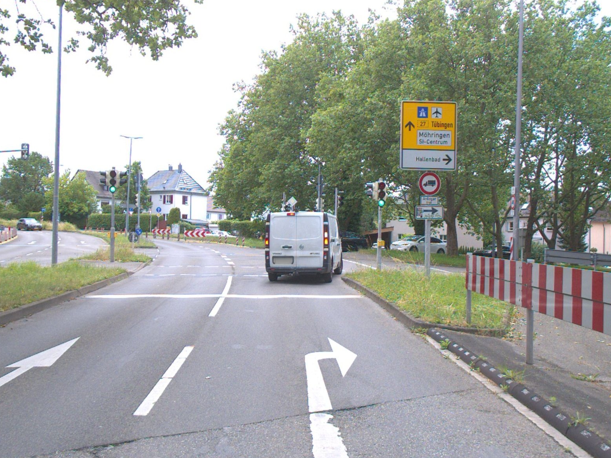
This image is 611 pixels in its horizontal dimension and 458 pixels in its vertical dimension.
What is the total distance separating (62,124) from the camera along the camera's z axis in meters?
19.6

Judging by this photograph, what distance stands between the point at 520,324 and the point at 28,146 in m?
35.2

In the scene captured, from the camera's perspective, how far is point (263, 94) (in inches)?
2308

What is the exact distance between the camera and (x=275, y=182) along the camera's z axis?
51803 millimetres

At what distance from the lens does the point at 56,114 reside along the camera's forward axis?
19.4 metres

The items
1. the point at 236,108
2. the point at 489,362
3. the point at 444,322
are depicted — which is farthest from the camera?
the point at 236,108

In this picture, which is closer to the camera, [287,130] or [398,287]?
[398,287]

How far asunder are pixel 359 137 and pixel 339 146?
1220 mm

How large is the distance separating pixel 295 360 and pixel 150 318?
4.22 metres

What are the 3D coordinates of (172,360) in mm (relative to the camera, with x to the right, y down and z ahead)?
(-1570, 1477, 7423)

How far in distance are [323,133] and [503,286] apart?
101 ft

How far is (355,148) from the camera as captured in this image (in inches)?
1399

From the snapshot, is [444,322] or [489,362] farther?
[444,322]

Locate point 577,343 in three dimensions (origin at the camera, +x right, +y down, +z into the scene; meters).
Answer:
(3.95, 1.59, 9.21)

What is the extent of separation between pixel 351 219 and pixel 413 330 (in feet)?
154

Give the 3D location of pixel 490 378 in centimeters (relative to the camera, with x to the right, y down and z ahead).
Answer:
(194, 149, 664)

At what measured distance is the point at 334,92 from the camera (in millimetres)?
39870

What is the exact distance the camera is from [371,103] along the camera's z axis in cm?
3375

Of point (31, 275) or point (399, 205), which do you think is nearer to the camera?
point (31, 275)

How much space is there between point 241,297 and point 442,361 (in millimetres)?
7504

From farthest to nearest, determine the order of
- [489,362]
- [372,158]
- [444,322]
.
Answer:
[372,158] > [444,322] > [489,362]

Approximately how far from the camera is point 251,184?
189 ft

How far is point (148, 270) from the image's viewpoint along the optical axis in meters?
22.9
